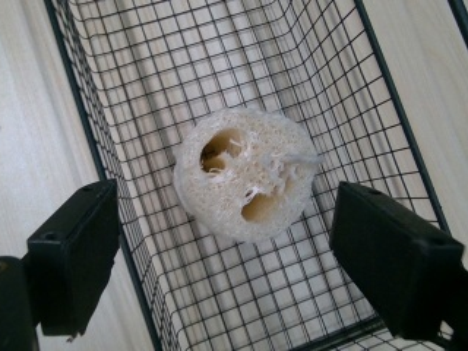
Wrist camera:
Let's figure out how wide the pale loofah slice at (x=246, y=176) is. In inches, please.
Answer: I'd put it at 2.4 inches.
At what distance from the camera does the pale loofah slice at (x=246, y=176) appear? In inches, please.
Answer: Its depth is about 5.5 inches.
